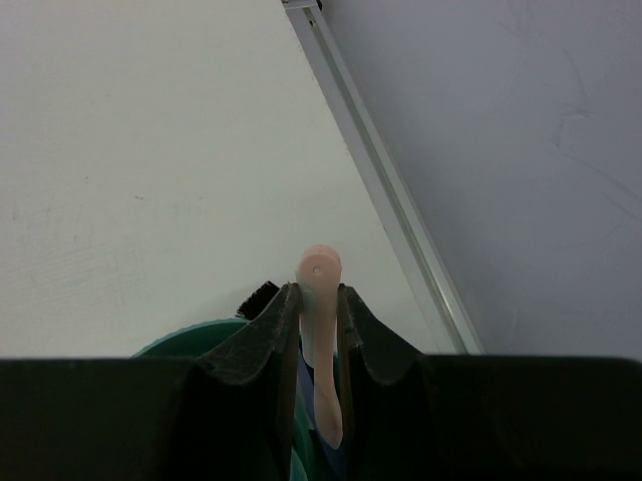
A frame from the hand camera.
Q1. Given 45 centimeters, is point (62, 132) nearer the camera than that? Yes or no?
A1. Yes.

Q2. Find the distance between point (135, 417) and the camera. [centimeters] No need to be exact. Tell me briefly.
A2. The depth of point (135, 417) is 3 centimeters.

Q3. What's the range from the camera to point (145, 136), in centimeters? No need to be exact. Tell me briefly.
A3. Seen from the camera, point (145, 136) lies at a depth of 33 centimeters.

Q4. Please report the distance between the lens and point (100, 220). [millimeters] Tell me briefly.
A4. In this image, the depth of point (100, 220) is roughly 294 millimeters.

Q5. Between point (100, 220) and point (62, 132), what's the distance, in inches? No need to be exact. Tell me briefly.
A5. Point (100, 220) and point (62, 132) sit about 3 inches from each other.

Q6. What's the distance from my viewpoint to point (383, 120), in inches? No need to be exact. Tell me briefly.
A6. Along the camera's viewing axis, point (383, 120) is 15 inches out.

